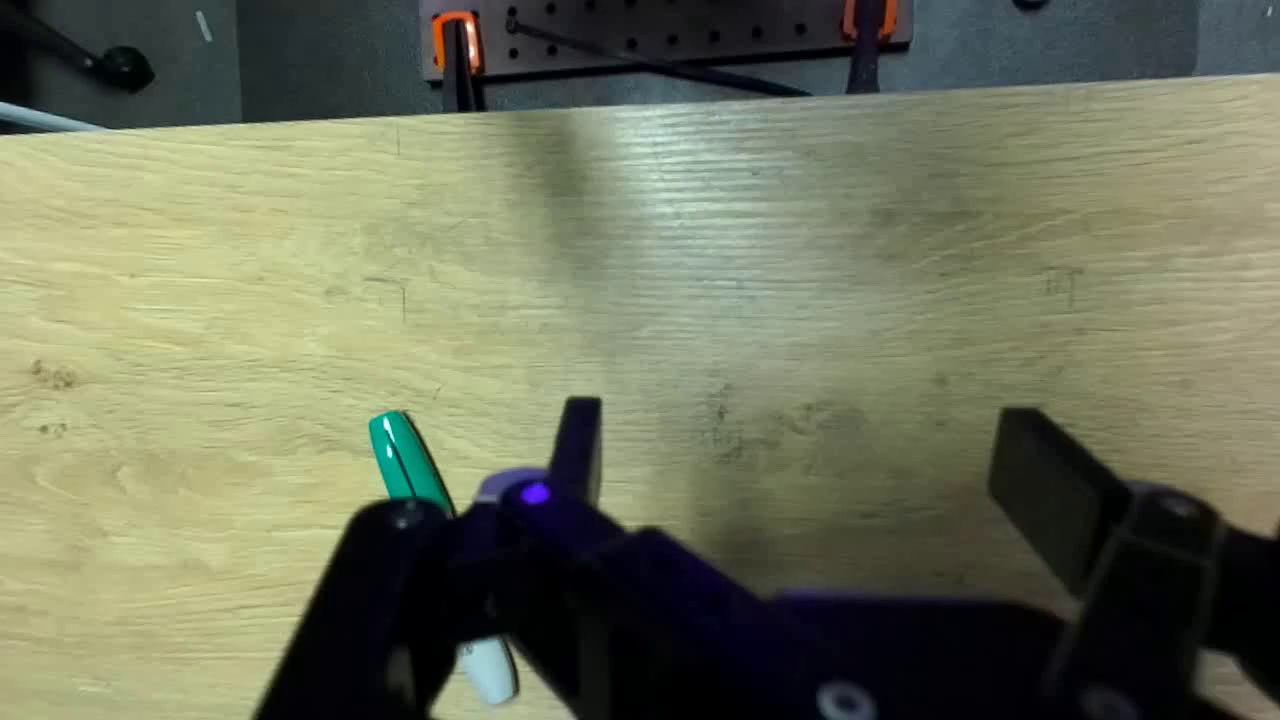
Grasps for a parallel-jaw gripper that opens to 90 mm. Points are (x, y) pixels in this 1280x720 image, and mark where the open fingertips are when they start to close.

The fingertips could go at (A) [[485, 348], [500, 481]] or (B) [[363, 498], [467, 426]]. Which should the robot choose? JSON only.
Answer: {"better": "B", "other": "misses"}

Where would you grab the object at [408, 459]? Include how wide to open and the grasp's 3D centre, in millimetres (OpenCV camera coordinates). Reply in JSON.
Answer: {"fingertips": [[371, 467], [445, 434]], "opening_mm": 41, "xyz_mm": [-109, 41, 336]}

